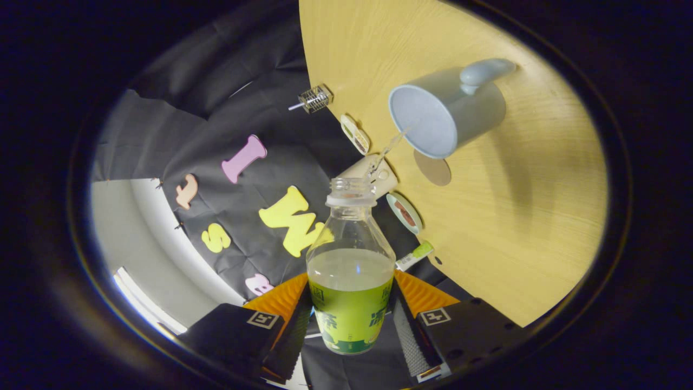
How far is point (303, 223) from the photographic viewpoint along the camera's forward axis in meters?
0.85

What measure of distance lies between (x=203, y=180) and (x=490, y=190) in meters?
1.27

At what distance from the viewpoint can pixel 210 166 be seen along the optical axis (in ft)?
2.45

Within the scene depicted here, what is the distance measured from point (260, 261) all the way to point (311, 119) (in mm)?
966

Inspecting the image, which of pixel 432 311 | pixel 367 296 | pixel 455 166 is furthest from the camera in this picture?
pixel 455 166

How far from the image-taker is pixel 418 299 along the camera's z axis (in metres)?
0.08

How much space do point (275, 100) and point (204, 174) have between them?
64.7 centimetres

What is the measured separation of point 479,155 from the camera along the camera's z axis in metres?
0.21

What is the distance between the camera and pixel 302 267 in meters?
0.92

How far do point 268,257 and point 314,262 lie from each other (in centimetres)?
99.8

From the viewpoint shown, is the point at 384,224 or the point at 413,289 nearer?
the point at 413,289

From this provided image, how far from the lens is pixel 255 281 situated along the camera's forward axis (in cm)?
92.6

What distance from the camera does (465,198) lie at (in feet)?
0.99

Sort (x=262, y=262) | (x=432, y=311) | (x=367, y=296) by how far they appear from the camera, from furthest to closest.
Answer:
(x=262, y=262)
(x=367, y=296)
(x=432, y=311)

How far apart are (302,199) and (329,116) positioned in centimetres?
46.9

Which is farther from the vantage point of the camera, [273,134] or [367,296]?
[273,134]

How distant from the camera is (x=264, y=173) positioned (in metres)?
0.78

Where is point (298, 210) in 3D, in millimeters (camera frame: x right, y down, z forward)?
(-262, 71, 836)

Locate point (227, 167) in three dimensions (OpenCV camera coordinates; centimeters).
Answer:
(-68.0, -19.4, 76.0)

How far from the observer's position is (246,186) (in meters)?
0.80

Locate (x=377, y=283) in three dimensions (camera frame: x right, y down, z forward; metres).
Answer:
(0.015, 0.056, 0.089)

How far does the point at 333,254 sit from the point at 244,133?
0.93 metres

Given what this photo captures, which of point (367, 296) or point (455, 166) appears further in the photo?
point (455, 166)
